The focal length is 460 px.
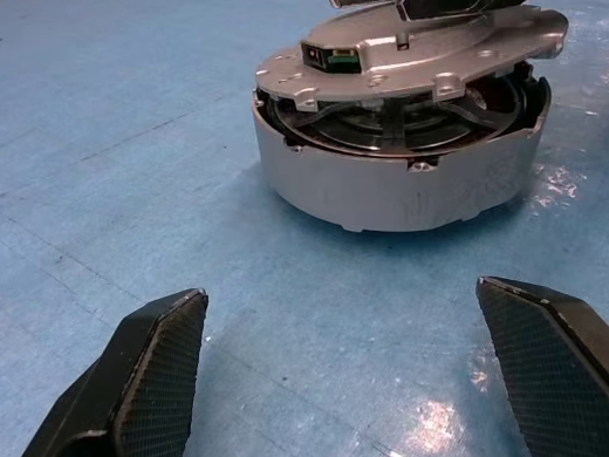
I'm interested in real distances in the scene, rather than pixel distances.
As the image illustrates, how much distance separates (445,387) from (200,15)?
31.0 centimetres

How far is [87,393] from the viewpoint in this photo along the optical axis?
65 mm

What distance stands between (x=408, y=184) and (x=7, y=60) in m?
0.285

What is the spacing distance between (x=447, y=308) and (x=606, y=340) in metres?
0.051

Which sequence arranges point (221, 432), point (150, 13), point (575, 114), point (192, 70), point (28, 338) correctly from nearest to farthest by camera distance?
point (221, 432) → point (28, 338) → point (575, 114) → point (192, 70) → point (150, 13)

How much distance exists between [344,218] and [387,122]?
29 millimetres

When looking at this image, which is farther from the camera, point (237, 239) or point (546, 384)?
point (237, 239)

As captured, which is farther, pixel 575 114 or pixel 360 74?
pixel 575 114

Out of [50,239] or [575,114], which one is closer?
[50,239]

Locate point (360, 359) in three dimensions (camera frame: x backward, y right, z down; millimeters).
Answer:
(-111, 13, 32)

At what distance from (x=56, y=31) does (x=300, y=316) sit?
310 millimetres

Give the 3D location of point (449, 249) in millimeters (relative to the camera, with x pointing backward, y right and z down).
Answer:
(-138, 43, 6)

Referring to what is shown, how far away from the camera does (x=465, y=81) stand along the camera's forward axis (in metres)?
0.110

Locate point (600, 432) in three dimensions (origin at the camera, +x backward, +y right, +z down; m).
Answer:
(-0.064, 0.041, 0.029)

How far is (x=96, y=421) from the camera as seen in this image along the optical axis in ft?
0.197

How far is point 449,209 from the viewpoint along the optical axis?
0.125m

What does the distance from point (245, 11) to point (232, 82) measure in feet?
0.399

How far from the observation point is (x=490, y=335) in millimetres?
114

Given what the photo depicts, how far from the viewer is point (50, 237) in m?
0.152

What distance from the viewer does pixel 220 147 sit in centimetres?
19.0

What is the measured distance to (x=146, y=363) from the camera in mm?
70

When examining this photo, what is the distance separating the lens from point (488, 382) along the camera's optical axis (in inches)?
4.12

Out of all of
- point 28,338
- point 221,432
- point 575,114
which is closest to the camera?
point 221,432
